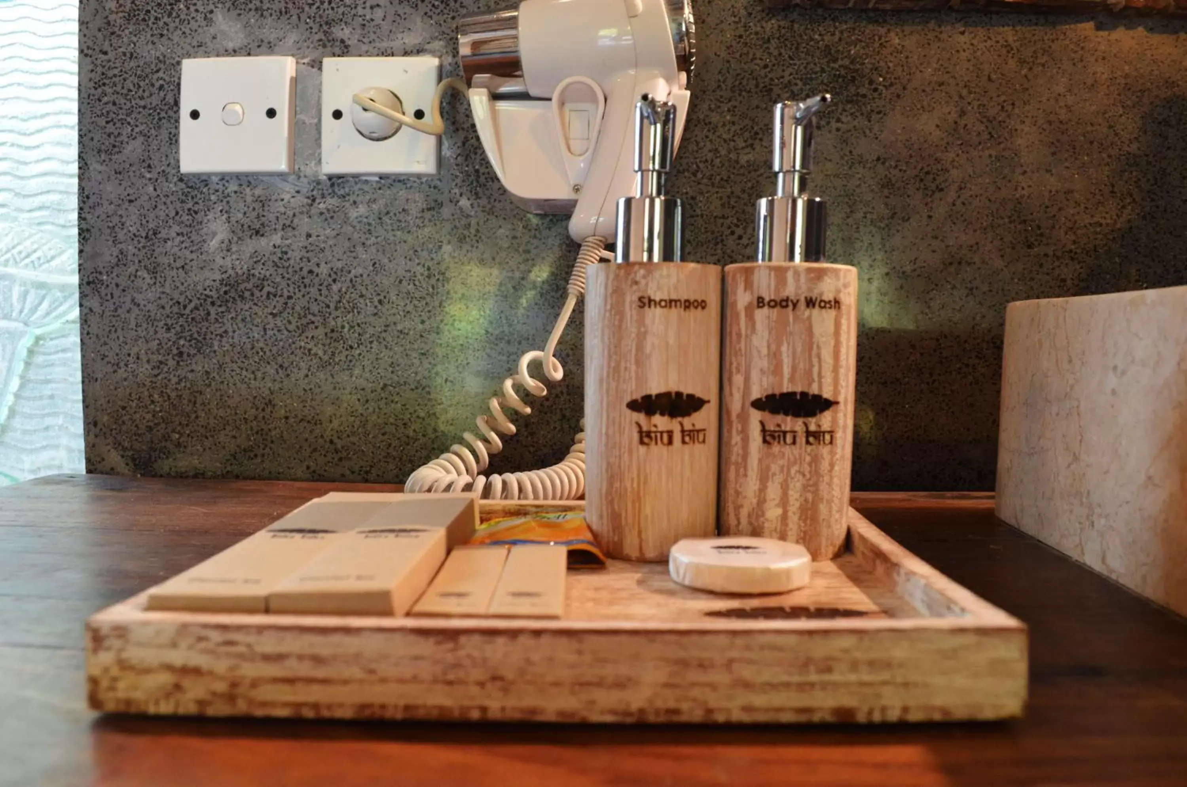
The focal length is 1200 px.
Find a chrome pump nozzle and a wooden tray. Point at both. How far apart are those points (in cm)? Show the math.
Chrome pump nozzle: pixel (792, 197), depth: about 62.4 cm
Wooden tray: pixel (592, 653), depth: about 48.1 cm
Difference in the image plane: about 23.1 cm
Depth difference = 62.4 - 48.1 = 14.3 cm
Distance = sqrt(difference in the image plane^2 + depth difference^2) = sqrt(23.1^2 + 14.3^2) = 27.2 cm
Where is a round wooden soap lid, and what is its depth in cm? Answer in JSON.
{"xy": [740, 565], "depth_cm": 56.0}
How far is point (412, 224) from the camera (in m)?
0.92
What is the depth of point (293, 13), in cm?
90.9
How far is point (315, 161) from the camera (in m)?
0.91
